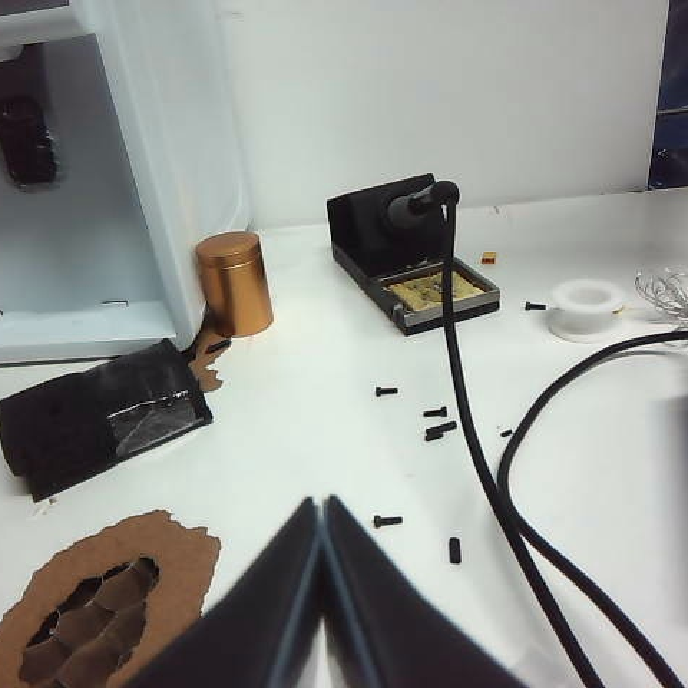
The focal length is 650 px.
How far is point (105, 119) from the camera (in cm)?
40.0
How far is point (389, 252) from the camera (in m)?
0.51
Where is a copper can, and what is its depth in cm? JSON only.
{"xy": [232, 273], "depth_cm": 44.7}
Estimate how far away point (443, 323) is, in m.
0.44
